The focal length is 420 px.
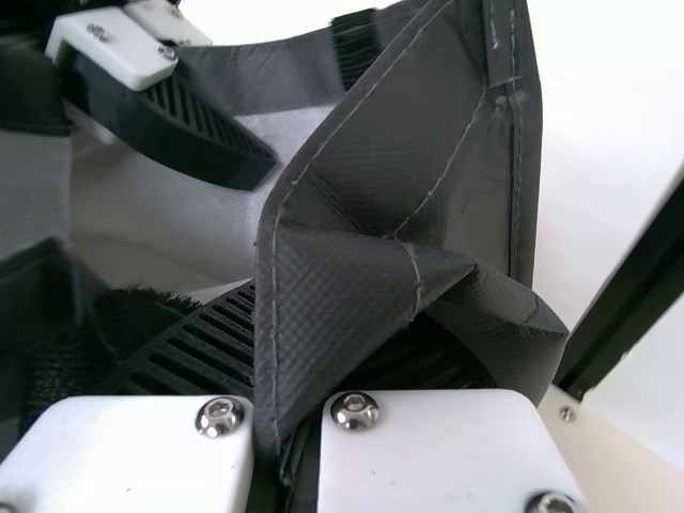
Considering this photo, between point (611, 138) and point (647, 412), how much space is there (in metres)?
0.248

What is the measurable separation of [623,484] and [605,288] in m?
0.180

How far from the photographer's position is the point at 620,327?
332 millimetres

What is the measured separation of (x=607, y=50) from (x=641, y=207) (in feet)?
0.335

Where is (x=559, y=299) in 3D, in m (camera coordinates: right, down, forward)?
(0.187, 0.038, 0.361)

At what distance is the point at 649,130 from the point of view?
24.5cm

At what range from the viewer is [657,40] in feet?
0.723

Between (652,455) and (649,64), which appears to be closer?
(649,64)

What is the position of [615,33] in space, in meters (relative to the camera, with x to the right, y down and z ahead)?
(0.152, -0.124, 0.232)

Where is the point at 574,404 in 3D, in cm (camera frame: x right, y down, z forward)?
(22.7, 14.5, 40.7)

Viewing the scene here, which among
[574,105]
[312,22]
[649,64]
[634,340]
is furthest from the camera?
[312,22]

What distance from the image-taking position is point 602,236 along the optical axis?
302 millimetres

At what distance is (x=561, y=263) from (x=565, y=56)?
0.522 ft

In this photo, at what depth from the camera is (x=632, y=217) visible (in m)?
0.279

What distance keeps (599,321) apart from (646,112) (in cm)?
17.4

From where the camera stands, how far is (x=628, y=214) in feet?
0.918

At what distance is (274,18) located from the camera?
1.405 feet

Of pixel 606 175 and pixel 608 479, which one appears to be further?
pixel 608 479

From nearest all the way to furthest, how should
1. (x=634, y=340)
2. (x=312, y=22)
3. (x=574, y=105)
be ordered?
(x=574, y=105), (x=634, y=340), (x=312, y=22)

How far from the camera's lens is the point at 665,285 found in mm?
288

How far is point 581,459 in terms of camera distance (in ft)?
1.223

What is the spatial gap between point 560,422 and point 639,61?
0.316 metres

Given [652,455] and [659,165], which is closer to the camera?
[659,165]
